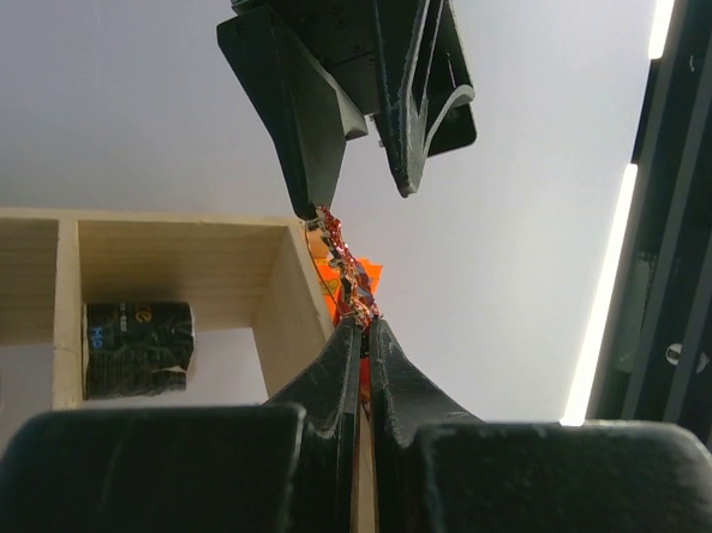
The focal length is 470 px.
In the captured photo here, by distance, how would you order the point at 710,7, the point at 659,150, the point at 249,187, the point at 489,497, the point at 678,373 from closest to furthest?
the point at 489,497, the point at 249,187, the point at 710,7, the point at 659,150, the point at 678,373

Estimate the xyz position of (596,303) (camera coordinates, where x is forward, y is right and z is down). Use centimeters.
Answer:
(105.7, 54.9, 8.4)

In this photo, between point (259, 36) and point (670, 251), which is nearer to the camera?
point (259, 36)

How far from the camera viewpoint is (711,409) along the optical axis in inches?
54.52

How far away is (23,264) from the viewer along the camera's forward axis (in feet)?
1.450

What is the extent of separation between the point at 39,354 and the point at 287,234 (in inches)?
13.12

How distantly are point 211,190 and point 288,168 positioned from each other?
489 millimetres

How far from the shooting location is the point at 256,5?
0.570 feet

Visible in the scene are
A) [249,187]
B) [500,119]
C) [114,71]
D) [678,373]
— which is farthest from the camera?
[678,373]

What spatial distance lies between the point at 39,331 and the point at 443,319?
0.612 metres

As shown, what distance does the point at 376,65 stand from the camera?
0.489ft

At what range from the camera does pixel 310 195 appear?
6.04 inches

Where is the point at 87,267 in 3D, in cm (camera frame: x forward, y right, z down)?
(47.2, -26.6, 0.1)

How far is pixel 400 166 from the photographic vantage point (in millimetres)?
141

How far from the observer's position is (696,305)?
1.374 meters

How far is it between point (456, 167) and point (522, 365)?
48.1cm

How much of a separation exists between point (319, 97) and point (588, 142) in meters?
0.876

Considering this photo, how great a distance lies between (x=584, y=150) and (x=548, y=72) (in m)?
0.184

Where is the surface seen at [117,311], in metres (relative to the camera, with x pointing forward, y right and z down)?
(0.478, -0.240, 0.045)

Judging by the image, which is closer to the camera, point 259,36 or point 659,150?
point 259,36

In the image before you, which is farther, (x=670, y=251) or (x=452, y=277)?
(x=670, y=251)

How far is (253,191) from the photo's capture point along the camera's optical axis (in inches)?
25.10

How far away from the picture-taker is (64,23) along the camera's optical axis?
501 mm
